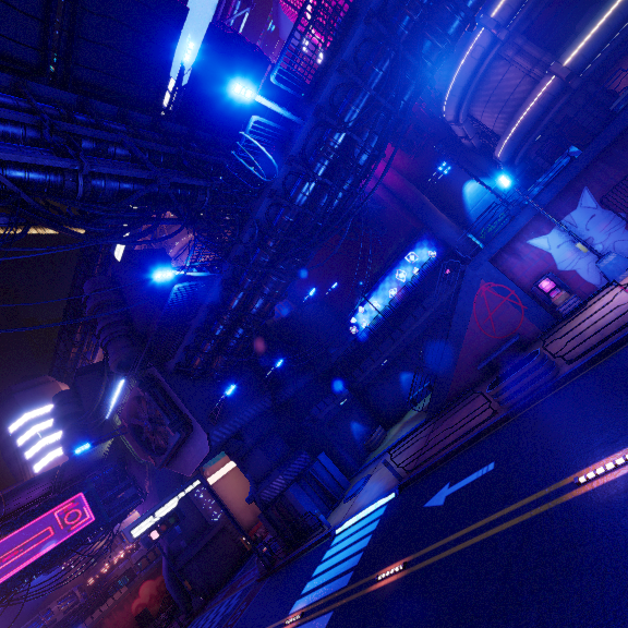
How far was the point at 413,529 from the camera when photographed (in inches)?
416

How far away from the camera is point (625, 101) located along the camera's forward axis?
44.7 feet

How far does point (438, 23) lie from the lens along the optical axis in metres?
12.0

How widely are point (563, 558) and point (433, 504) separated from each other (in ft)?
19.0

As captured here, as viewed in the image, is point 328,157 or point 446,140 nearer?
point 328,157

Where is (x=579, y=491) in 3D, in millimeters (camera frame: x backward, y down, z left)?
(-6474, 3361, -5035)

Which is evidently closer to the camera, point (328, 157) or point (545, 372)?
point (545, 372)

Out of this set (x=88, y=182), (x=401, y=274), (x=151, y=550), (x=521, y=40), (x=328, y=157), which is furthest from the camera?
(x=151, y=550)

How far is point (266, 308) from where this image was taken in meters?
18.9

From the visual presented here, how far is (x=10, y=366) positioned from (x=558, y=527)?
9816 cm

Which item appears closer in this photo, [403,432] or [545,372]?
[545,372]

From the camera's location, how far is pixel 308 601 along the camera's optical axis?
12.5 m

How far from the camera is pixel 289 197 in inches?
595

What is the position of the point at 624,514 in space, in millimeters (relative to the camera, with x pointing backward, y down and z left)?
(-5333, 3136, -4861)

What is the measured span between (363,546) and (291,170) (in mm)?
14795

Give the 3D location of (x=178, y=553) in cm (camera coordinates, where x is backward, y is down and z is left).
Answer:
(-3366, 2334, 1321)

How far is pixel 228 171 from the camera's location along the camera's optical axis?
40.3 ft

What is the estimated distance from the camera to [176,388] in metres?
20.1

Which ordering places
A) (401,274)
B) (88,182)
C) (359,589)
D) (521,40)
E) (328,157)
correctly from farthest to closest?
1. (401,274)
2. (521,40)
3. (328,157)
4. (88,182)
5. (359,589)

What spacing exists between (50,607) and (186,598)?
21238 mm

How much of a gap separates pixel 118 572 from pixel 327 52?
203 feet

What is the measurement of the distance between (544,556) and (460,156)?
1381 inches

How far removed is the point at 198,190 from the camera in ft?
47.7
